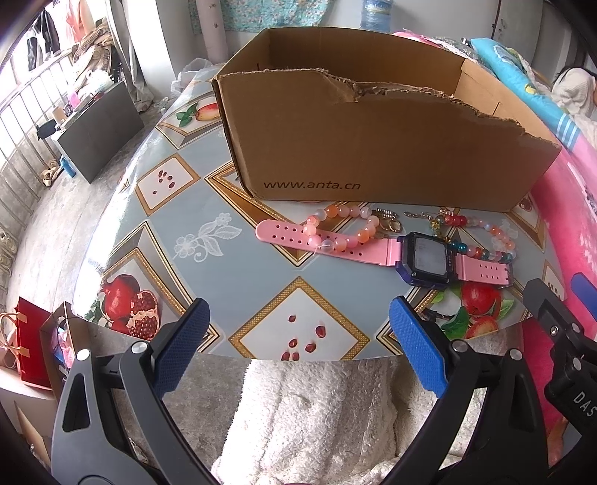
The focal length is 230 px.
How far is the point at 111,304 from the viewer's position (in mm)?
153

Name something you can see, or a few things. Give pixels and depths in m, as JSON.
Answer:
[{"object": "table", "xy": [179, 209], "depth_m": 0.200}, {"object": "small gold clasp", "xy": [388, 219], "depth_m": 0.187}]

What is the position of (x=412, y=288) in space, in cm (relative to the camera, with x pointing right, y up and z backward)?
(8.7, -3.9, -15.9)

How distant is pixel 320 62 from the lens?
264 millimetres

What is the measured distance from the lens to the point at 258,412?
17.7 centimetres

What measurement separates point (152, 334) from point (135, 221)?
0.396 ft

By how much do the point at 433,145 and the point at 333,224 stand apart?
0.10 m

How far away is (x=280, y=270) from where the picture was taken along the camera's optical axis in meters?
0.17

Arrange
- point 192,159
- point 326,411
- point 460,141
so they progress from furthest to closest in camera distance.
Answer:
point 192,159 → point 326,411 → point 460,141

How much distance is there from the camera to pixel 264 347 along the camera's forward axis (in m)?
0.14

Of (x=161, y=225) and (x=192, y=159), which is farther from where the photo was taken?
(x=192, y=159)

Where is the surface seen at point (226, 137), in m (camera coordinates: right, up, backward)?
(-0.050, 0.069, -0.141)

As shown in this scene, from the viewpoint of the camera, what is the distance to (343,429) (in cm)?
15.2

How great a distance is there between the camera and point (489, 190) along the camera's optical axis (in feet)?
0.53

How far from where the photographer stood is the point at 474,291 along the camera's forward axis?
0.15 m

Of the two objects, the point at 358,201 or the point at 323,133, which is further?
the point at 358,201

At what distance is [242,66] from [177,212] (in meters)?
0.14

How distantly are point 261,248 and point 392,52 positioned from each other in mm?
329
